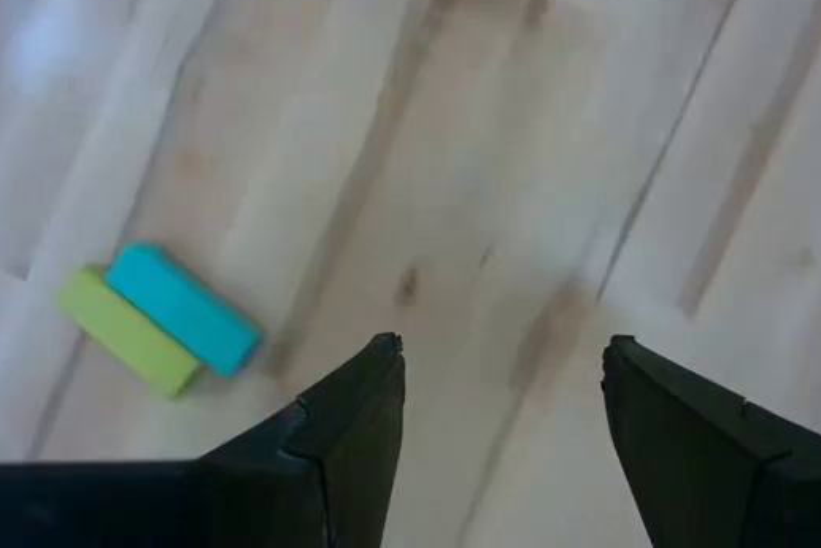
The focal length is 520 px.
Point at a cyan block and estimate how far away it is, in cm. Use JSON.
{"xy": [208, 326], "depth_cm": 23.7}
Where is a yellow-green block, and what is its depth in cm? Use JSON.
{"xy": [102, 312], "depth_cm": 24.1}
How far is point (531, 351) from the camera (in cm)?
24.2
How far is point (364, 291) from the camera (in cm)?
24.7
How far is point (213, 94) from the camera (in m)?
0.252
